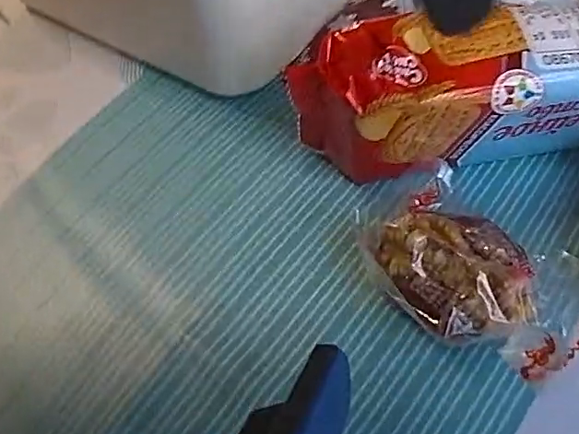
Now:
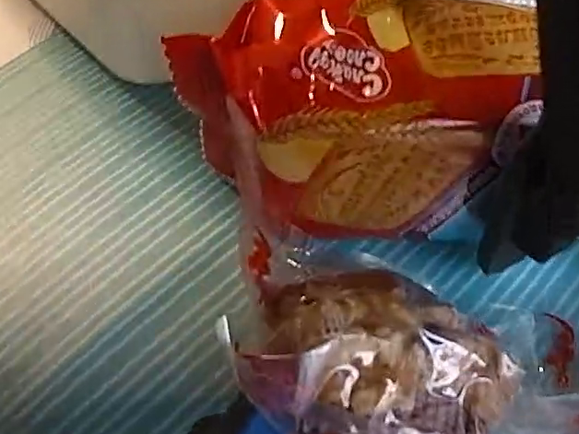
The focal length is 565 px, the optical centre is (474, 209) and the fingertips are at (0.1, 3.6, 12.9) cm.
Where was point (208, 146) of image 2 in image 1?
[305, 129]
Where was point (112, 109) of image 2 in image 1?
[215, 117]
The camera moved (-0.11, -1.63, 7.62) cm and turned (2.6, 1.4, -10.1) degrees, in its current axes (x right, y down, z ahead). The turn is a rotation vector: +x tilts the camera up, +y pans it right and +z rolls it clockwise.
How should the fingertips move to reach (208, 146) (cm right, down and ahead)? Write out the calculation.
Match in image 1: (305, 129)
Lens distortion: too large to triangulate
Depth by eye ~ 11.3 cm
Right of the camera ~ -5.8 cm
Down from the camera ~ -1.4 cm
Offset = (right, down, depth) - fingertips = (-5.8, -1.4, 11.3) - (0.1, 3.6, 12.9) = (-5.9, -5.0, -1.6) cm
Between the fingers? no
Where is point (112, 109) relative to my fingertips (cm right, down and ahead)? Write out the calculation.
Match in image 1: (215, 117)
Lens distortion: too large to triangulate
Depth by eye ~ 15.1 cm
Right of the camera ~ -11.5 cm
Down from the camera ~ -3.2 cm
Offset = (right, down, depth) - fingertips = (-11.5, -3.2, 15.1) - (0.1, 3.6, 12.9) = (-11.6, -6.8, 2.2) cm
Between the fingers? no
